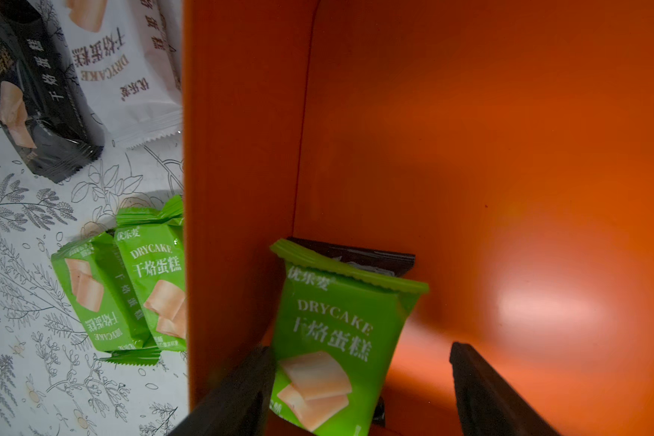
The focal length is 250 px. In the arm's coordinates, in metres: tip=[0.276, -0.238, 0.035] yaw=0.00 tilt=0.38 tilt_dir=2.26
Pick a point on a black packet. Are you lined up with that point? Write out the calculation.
Black packet: at (56, 142)
Going straight down, the gripper lands at: (357, 355)
Offset right in the picture ≈ -0.165 m
Offset up in the picture ≈ 0.076 m
Picture right, in the arm's axes = (cos(yaw), sin(yaw)) = (cos(0.00), sin(0.00)) = (1.000, 0.000)
Picture up, in the arm's axes = (-sin(yaw), cos(yaw)) = (0.000, 1.000)
Move = offset right × picture right + offset up × picture up = -0.165 × (1.000, 0.000) + 0.076 × (0.000, 1.000) = (-0.165, 0.076) m
New position = tip + move = (0.276, -0.238) + (-0.165, 0.076) = (0.111, -0.162) m
Length of the move = √((-0.165)² + 0.076²) = 0.182 m
Lined up (within 0.02 m)? 0.182 ≥ 0.02, so no
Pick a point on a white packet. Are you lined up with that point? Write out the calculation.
White packet: at (111, 22)
Going straight down, the gripper lands at: (357, 355)
Offset right in the picture ≈ -0.109 m
Offset up in the picture ≈ 0.121 m
Picture right, in the arm's axes = (cos(yaw), sin(yaw)) = (cos(0.00), sin(0.00)) = (1.000, 0.000)
Picture up, in the arm's axes = (-sin(yaw), cos(yaw)) = (0.000, 1.000)
Move = offset right × picture right + offset up × picture up = -0.109 × (1.000, 0.000) + 0.121 × (0.000, 1.000) = (-0.109, 0.121) m
New position = tip + move = (0.276, -0.238) + (-0.109, 0.121) = (0.167, -0.117) m
Length of the move = √((-0.109)² + 0.121²) = 0.163 m
Lined up (within 0.02 m)? 0.163 ≥ 0.02, so no
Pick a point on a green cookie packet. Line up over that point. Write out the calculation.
Green cookie packet: at (89, 268)
Going straight down, the gripper lands at: (357, 355)
Offset right in the picture ≈ -0.160 m
Offset up in the picture ≈ 0.012 m
Picture right, in the arm's axes = (cos(yaw), sin(yaw)) = (cos(0.00), sin(0.00)) = (1.000, 0.000)
Picture up, in the arm's axes = (-sin(yaw), cos(yaw)) = (0.000, 1.000)
Move = offset right × picture right + offset up × picture up = -0.160 × (1.000, 0.000) + 0.012 × (0.000, 1.000) = (-0.160, 0.012) m
New position = tip + move = (0.276, -0.238) + (-0.160, 0.012) = (0.116, -0.226) m
Length of the move = √((-0.160)² + 0.012²) = 0.160 m
Lined up already (within 0.02 m)? 0.160 ≥ 0.02, so no
